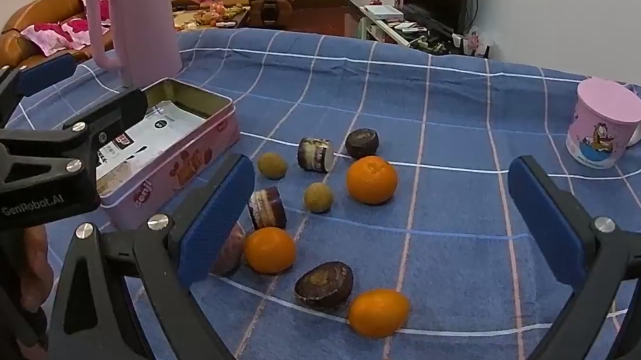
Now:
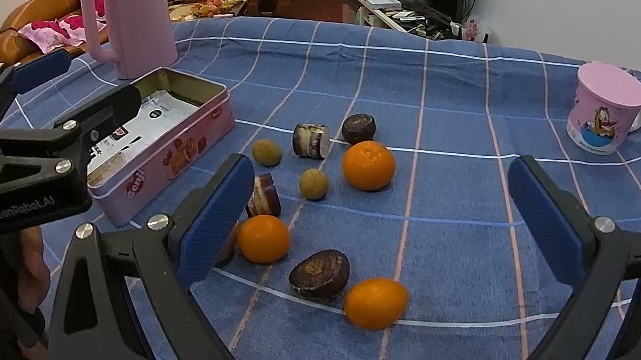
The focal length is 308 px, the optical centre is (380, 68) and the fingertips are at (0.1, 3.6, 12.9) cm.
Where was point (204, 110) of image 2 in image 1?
[211, 123]
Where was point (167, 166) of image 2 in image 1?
[173, 176]
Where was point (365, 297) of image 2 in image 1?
[369, 306]
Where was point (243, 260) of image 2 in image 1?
[250, 270]
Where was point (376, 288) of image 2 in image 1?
[379, 298]
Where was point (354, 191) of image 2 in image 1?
[358, 205]
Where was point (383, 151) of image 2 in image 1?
[386, 165]
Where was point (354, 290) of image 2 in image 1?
[358, 300]
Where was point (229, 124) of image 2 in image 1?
[234, 136]
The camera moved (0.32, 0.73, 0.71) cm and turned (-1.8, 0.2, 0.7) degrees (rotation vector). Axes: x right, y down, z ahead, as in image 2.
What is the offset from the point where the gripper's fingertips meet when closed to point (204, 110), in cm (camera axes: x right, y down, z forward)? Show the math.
Match in image 1: (211, 123)
Lens distortion: too large to triangulate
Depth by eye ≈ 28.1 cm
Right of the camera ≈ -18.3 cm
Down from the camera ≈ 4.4 cm
From the fingertips = (right, down, depth) - fingertips = (-18.3, 4.4, 28.1) - (0.1, 3.6, 12.9) = (-18.4, 0.8, 15.2) cm
Would closing now pinch that exact spot? no
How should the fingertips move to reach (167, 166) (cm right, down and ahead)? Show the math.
Match in image 1: (173, 176)
Lens distortion: too large to triangulate
Depth by eye ≈ 23.0 cm
Right of the camera ≈ -20.3 cm
Down from the camera ≈ 9.3 cm
From the fingertips = (right, down, depth) - fingertips = (-20.3, 9.3, 23.0) - (0.1, 3.6, 12.9) = (-20.4, 5.7, 10.1) cm
Would closing now pinch that exact spot? no
